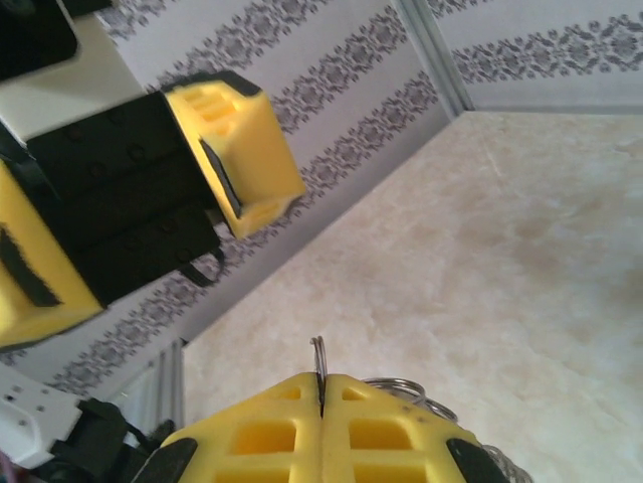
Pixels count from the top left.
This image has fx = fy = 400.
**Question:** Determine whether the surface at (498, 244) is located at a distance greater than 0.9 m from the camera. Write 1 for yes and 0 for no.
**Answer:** 0

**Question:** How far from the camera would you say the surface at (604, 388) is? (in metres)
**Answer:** Close to 0.285 m.

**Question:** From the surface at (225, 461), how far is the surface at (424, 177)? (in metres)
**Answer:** Approximately 0.654 m.

